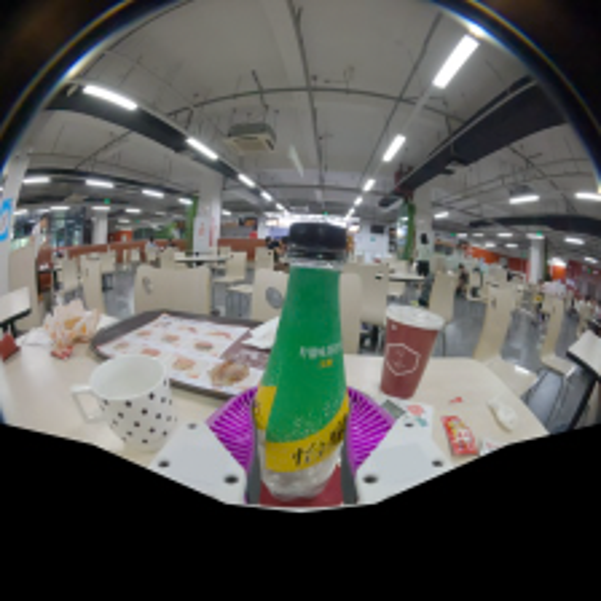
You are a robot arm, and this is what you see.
Question: In terms of distance from the camera, does the surface at x=264, y=173 exceed the tray at pixel x=183, y=347?
Answer: Yes

Question: In terms of distance from the camera, does the surface at x=245, y=336 exceed the surface at x=336, y=108?
Answer: No

Question: In terms of distance from the camera, does the surface at x=207, y=135 exceed the surface at x=296, y=111?
Answer: Yes

Question: In terms of distance from the camera, does the surface at x=468, y=170 exceed the surface at x=411, y=132?
Answer: Yes

